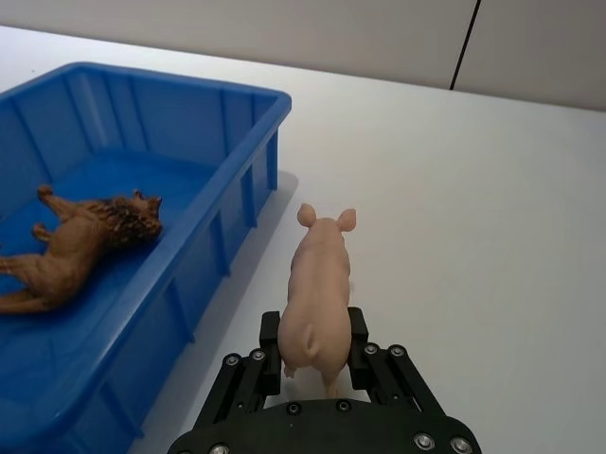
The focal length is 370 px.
- point (578, 61) range from camera: 43.2 cm
- camera-nearest of point (397, 105) and point (258, 136): point (258, 136)
- sensor-to-point (199, 340) distance: 19.6 cm
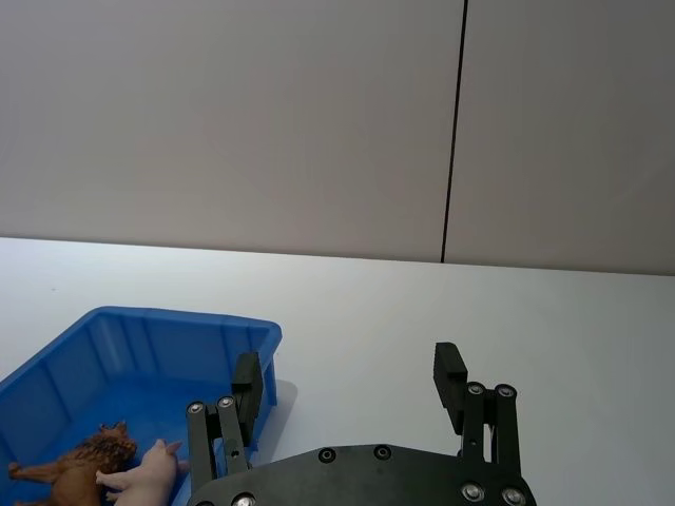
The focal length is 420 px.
- point (203, 182) range from camera: 59.4 cm
- camera-nearest of point (381, 375) and point (270, 289): point (381, 375)
- sensor-to-point (460, 162) distance: 52.0 cm
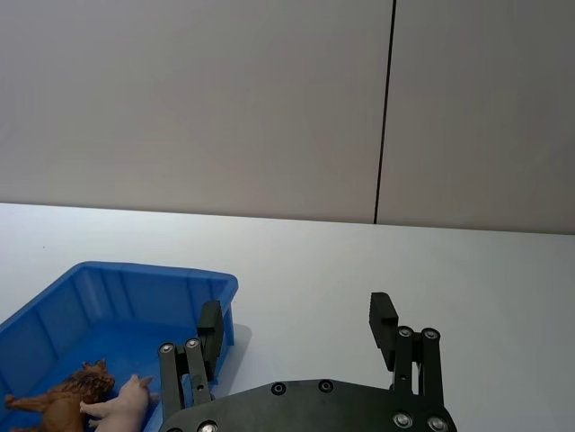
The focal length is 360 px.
- point (150, 186) range from camera: 62.8 cm
- camera-nearest of point (66, 336) and point (426, 345): point (426, 345)
- sensor-to-point (338, 221) distance: 59.7 cm
